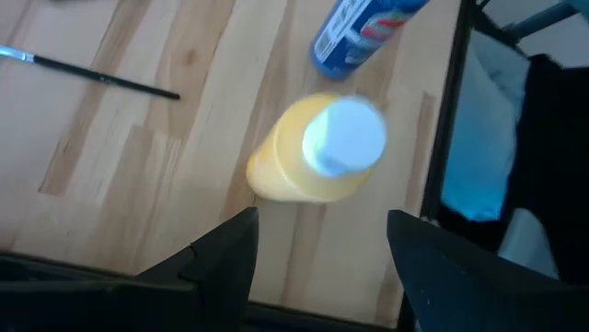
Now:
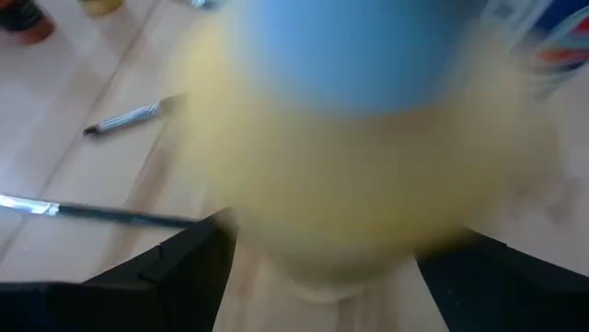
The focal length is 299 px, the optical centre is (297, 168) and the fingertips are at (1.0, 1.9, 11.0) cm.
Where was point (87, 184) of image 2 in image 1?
[55, 42]
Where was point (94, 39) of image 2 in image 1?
out of view
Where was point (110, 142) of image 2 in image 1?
[71, 6]
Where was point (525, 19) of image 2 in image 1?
[348, 23]
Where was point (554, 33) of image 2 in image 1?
[368, 25]
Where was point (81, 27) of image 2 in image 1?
out of view
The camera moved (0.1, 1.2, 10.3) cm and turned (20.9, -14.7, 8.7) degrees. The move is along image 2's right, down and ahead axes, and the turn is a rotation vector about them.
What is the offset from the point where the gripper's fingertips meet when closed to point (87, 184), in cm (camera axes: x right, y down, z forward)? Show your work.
Same point in image 1: (55, 42)
Lens distortion: small
With the camera's turn undone = (55, 42) rotated by (-20.9, 14.7, -8.7) degrees = (166, 192)
Disparity in x = 166 - 87 = 79 px
Pixels from centre = 166 - 297 = -131 px
Depth = (focal length * move right - pixels from centre * move ahead) / disparity = (299 * 0.1 - (-131) * 10.3) / 79 = (29.9 - (-1349.3)) / 79 = 1379.2 / 79 = 17.5 cm
Right of the camera = (x - centre x) * depth / focal length = (87 - 297) * 17.5 / 299 = -12.3 cm
Down from the camera = (y - centre y) * depth / focal length = (184 - 168) * 17.5 / 299 = 0.9 cm
Offset = (right, down, depth) - fingertips = (-12.3, 0.9, 17.5) - (1.0, 1.9, 11.0) = (-13.3, -1.0, 6.5) cm
Between the fingers? no
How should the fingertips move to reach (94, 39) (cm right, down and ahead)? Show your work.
Same point in image 1: out of view, so can't triangulate
Depth ~ 23.6 cm
Right of the camera ~ -16.2 cm
Down from the camera ~ -10.4 cm
Offset = (right, down, depth) - fingertips = (-16.2, -10.4, 23.6) - (1.0, 1.9, 11.0) = (-17.2, -12.3, 12.6) cm
Between the fingers? no
